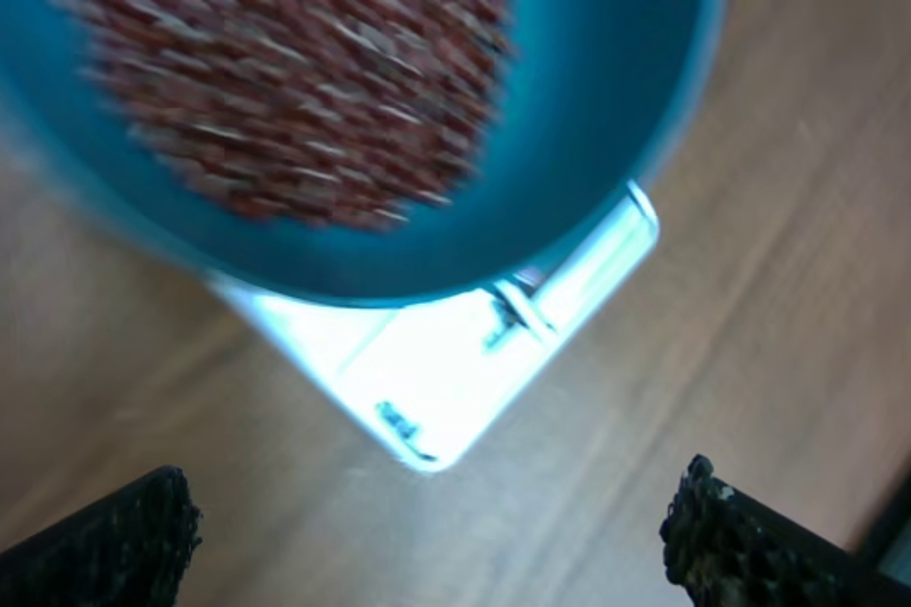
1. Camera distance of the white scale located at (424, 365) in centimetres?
Roughly 20.9cm.
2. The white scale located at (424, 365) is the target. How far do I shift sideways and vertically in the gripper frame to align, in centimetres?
0.7cm left, 4.0cm down.
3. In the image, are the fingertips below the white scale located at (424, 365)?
Yes.
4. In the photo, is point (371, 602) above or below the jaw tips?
Below.
